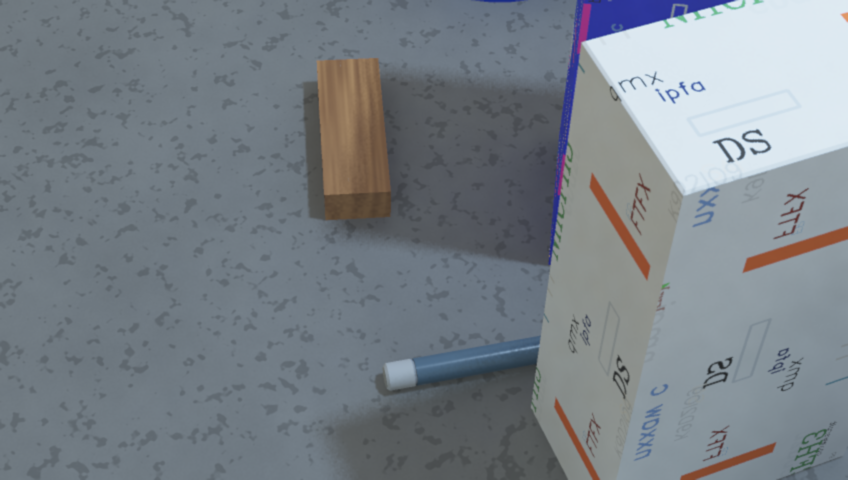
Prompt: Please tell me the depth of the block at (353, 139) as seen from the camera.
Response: Approximately 60.3 cm.

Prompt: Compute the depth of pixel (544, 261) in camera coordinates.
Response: Approximately 58.4 cm.

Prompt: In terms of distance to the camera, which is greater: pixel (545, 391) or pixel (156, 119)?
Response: Pixel (156, 119).

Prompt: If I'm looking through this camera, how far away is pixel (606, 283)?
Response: Approximately 43.3 cm.

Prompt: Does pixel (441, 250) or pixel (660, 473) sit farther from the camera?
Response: Pixel (441, 250).

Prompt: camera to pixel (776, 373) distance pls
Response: Approximately 46.1 cm.

